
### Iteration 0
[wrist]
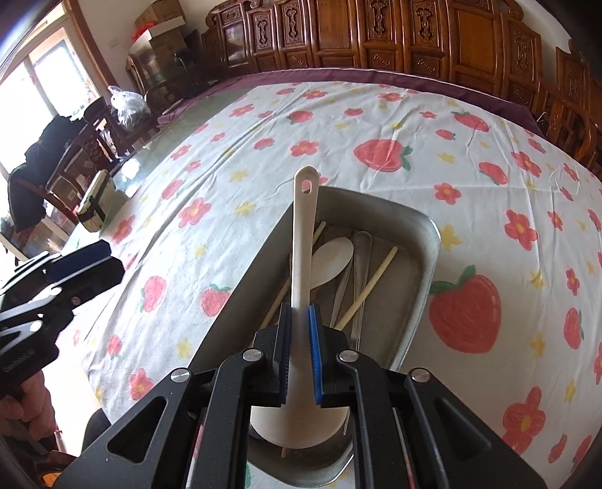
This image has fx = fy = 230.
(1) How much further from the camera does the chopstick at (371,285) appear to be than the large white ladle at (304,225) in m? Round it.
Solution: About 0.05 metres.

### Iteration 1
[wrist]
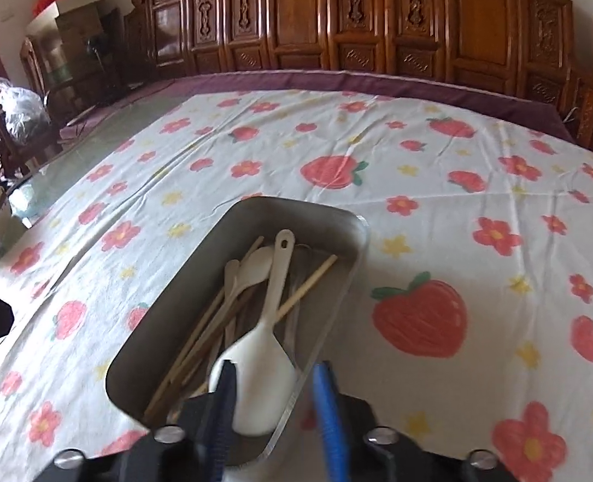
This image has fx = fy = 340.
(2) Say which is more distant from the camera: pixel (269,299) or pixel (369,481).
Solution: Pixel (269,299).
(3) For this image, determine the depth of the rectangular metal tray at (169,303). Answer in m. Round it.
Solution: About 0.23 metres.
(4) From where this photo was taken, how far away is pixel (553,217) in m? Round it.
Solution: About 0.32 metres.
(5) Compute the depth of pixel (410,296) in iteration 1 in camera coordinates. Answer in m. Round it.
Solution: About 0.27 metres.
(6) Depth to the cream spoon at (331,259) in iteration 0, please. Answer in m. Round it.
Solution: About 0.20 metres.
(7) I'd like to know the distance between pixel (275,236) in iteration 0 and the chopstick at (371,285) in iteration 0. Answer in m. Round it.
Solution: About 0.09 metres.
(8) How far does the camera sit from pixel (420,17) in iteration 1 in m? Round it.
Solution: About 0.96 metres.
